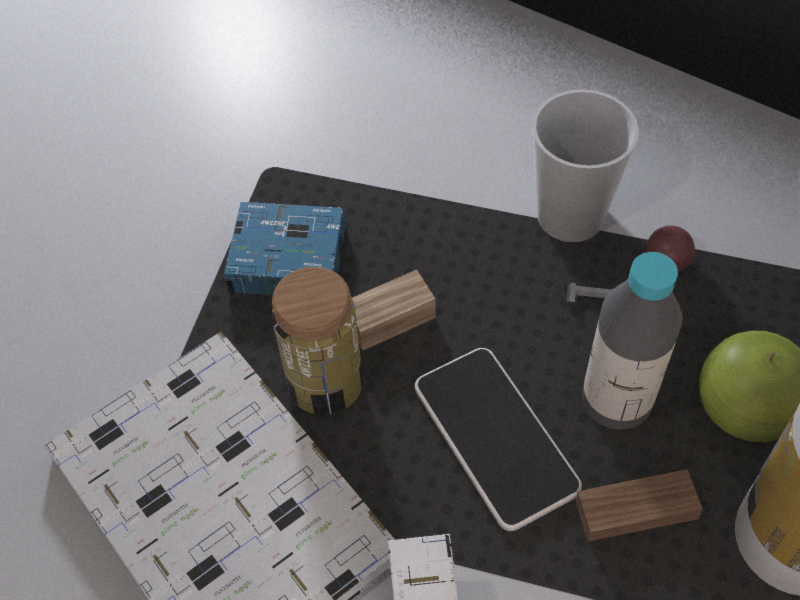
Find the depth of the block at [638, 505]. (Unit: cm) Answer: Depth: 79.6 cm.
What's the 3D distance the book at [220, 489] to the block at [638, 505], in cm? Answer: roughly 30.5 cm
Please report the distance between the lens and the book at [220, 489]. (Unit: cm) Answer: Its depth is about 80.7 cm.
Could you estimate how far the phone at [497, 439] is from the camera, in cm? Answer: Looks like 83.9 cm.
